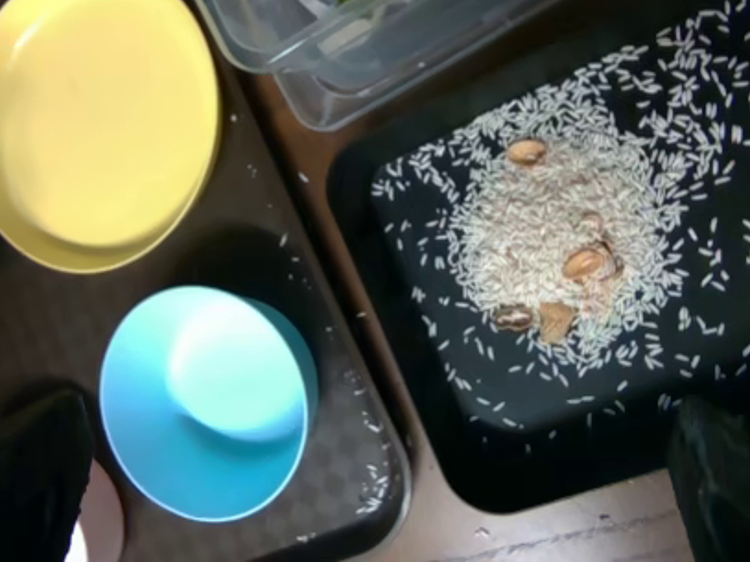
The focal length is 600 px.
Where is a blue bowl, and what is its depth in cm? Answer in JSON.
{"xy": [207, 374], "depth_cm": 34.9}
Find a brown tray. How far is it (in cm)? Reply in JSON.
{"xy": [39, 316], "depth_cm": 38.6}
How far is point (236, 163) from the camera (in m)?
0.345
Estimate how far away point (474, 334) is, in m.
0.306
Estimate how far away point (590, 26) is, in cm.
28.3
